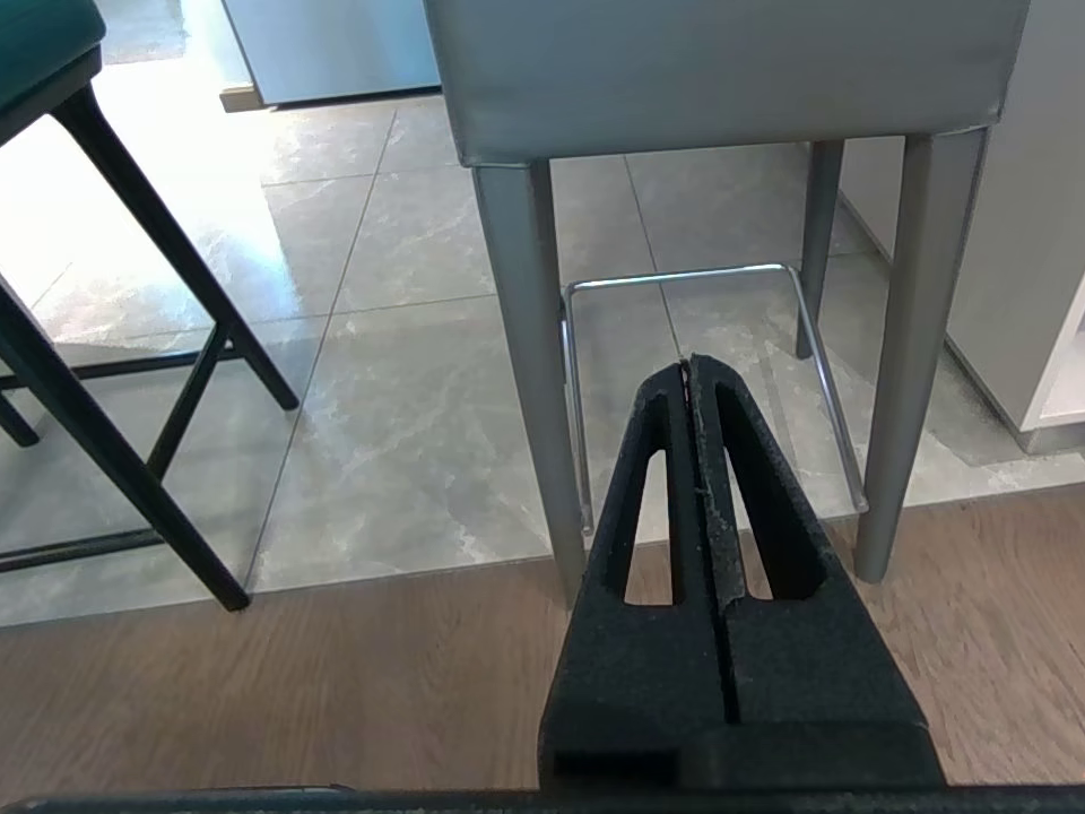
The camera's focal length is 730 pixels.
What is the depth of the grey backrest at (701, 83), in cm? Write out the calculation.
Physical size ≈ 37.1 cm
Endpoints: (443, 83), (1006, 83)
Size in pixels = 1006 - 443 = 563 px
Distance from the camera = focal length × physical size / size in pixels = 730 × 37.1 / 563 = 48.1 cm
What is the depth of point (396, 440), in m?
1.056
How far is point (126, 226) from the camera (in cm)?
161.4
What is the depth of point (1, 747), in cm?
75.6
